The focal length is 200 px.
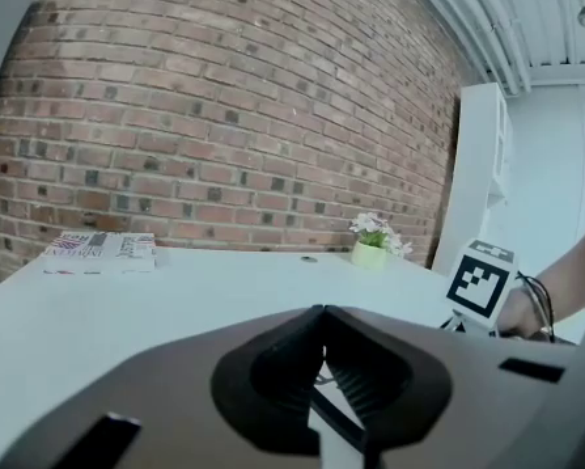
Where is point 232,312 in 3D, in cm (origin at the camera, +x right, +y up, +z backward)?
(-10.8, -14.0, -34.6)

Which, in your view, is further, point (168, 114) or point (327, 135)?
point (327, 135)

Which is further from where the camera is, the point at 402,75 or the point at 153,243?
the point at 402,75

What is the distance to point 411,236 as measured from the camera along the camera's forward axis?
1.025m

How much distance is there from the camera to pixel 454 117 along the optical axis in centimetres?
93.6

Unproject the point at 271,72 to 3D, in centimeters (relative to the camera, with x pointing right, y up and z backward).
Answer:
(-8.2, 50.8, -50.6)

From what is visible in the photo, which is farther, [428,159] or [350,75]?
[428,159]

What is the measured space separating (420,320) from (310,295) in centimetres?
25.3

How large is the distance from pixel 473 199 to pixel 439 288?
2.548ft

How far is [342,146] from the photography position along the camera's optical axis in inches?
26.92

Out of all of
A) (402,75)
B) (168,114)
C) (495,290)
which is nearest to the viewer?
(495,290)

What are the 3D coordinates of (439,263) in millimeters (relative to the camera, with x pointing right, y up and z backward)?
(943, -221, -1085)

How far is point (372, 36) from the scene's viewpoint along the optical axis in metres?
0.564

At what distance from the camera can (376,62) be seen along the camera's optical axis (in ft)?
2.017

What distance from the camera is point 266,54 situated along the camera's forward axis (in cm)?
47.7

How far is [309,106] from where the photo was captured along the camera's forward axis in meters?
0.588

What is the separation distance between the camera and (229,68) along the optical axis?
0.459 metres

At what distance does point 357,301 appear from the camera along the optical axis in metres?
0.439

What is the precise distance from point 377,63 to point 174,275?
106.6 centimetres

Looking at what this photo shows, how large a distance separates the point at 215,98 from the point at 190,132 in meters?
0.123

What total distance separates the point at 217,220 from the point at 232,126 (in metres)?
0.286

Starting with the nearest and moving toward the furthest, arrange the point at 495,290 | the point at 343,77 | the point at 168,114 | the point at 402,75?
the point at 495,290 < the point at 168,114 < the point at 343,77 < the point at 402,75

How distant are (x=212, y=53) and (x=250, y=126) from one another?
0.847 ft
